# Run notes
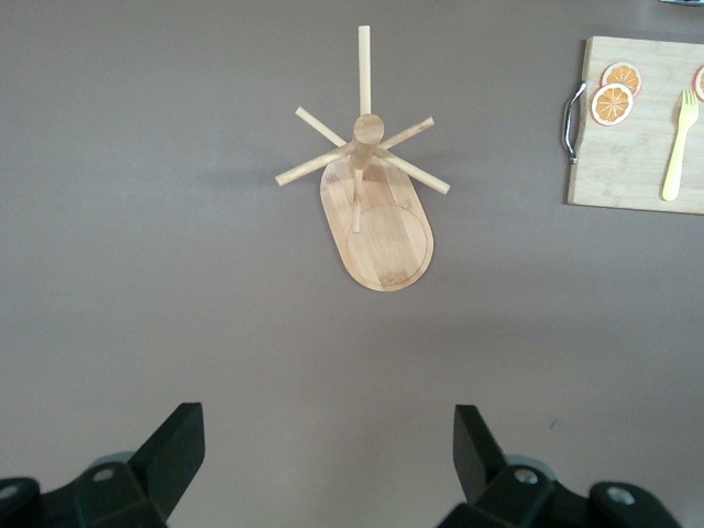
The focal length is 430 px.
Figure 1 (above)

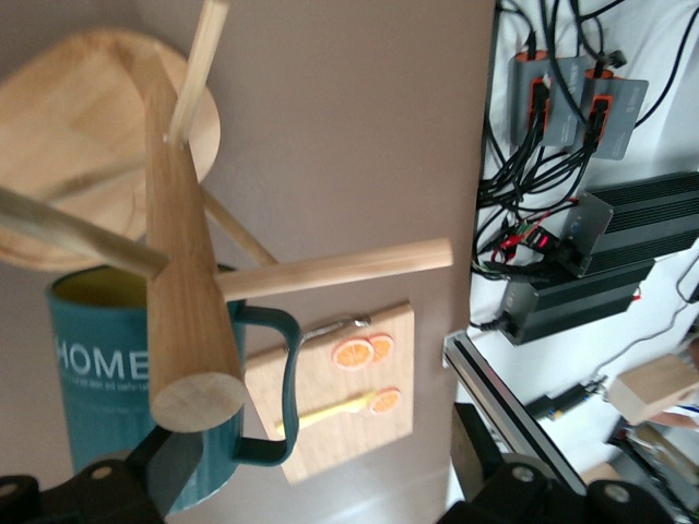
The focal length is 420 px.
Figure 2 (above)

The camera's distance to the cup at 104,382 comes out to 6.1 inches.
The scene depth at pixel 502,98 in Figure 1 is 24.5 inches.
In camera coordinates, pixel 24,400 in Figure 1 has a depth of 25.4 inches.
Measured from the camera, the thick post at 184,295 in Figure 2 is 5.1 inches away.
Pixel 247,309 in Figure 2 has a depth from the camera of 7.3 inches.
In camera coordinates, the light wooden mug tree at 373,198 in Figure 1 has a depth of 24.5 inches.
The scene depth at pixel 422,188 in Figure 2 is 18.7 inches.
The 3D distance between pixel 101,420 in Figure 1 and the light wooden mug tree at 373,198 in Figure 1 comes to 21.2 inches.
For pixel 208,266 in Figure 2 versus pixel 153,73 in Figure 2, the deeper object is pixel 153,73 in Figure 2.
